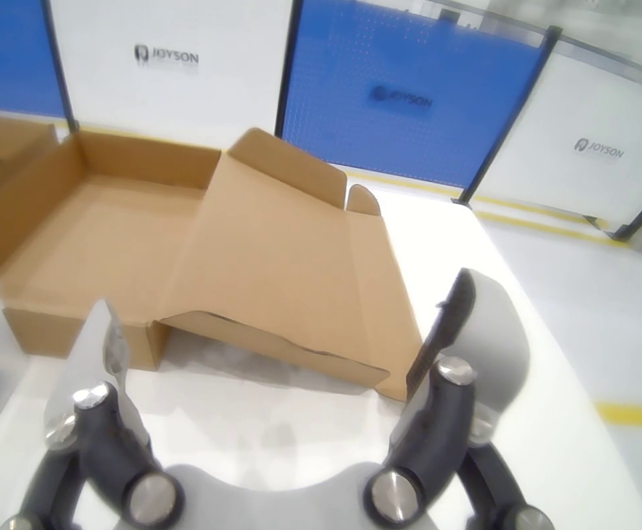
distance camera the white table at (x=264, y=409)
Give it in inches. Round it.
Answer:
10 in
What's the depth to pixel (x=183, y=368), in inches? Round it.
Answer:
11 in
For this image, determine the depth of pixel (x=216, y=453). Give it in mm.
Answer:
229 mm
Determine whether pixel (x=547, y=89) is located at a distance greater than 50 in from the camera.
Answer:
yes
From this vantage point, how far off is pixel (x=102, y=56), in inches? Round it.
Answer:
75 in
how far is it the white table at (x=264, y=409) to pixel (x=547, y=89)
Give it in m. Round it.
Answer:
2.86 m
